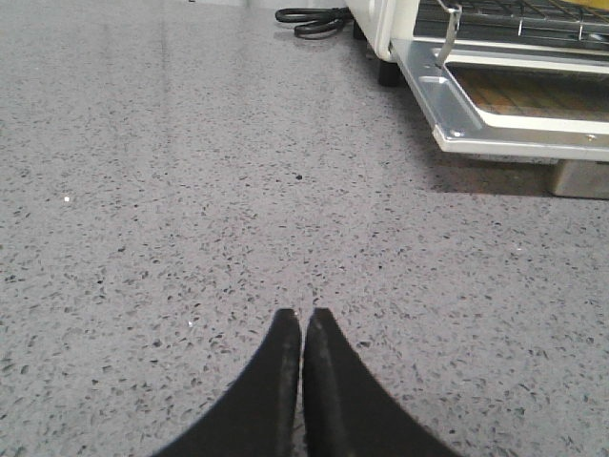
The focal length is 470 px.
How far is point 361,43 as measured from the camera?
496 millimetres

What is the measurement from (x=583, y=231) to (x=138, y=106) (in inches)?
11.24

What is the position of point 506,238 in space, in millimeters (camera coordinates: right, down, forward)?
(100, 5, 234)

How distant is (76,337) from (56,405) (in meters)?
0.026

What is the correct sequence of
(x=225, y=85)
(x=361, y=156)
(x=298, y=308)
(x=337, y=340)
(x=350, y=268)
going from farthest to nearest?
(x=225, y=85), (x=361, y=156), (x=350, y=268), (x=298, y=308), (x=337, y=340)

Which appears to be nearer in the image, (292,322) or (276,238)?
(292,322)

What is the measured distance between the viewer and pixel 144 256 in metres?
0.204

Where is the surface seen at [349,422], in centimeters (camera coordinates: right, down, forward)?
(0.6, 2.8, 6.9)

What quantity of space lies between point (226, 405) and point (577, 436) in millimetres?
132

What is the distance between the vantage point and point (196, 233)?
219 mm

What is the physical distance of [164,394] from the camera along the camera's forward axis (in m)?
0.154

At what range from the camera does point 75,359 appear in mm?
162

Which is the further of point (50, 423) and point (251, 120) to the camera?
point (251, 120)

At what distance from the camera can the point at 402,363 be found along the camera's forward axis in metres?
0.170

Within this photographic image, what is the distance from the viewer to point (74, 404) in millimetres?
149

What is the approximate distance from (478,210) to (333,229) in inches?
3.27

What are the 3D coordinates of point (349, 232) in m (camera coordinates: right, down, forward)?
(0.022, 0.002, 0.228)

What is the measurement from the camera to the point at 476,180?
0.278 meters

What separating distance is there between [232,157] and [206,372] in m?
0.148

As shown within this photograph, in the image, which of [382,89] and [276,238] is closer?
[276,238]

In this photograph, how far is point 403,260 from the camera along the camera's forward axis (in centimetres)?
21.5

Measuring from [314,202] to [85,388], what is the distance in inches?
5.33

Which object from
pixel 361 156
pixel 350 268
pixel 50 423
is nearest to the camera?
pixel 50 423
